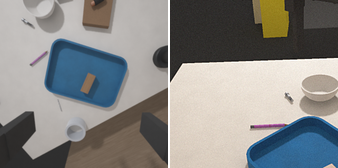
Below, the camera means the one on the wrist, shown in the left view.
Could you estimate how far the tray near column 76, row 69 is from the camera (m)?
0.375m
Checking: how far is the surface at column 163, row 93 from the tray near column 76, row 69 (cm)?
80.9cm
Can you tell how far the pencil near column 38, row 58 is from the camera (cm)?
37.5cm
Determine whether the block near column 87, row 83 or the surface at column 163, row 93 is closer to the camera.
the block near column 87, row 83
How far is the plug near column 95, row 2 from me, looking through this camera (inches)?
11.5in
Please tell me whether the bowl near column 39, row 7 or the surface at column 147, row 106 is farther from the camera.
the surface at column 147, row 106
